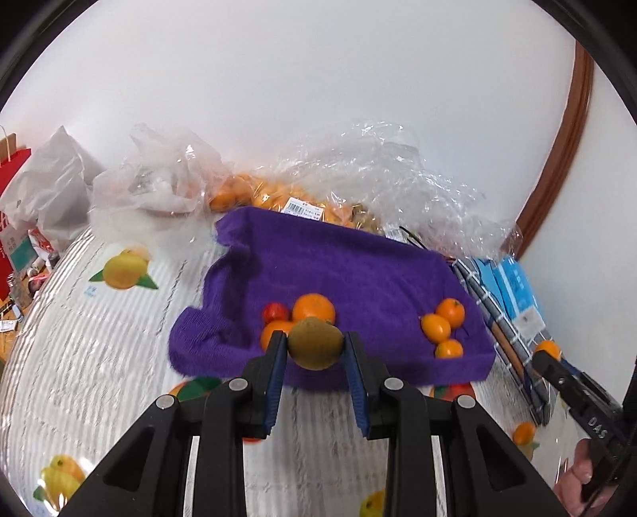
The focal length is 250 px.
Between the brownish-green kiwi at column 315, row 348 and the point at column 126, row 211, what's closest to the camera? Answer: brownish-green kiwi at column 315, row 348
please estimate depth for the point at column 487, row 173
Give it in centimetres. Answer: 44.3
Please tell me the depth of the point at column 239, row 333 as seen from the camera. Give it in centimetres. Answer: 18.7
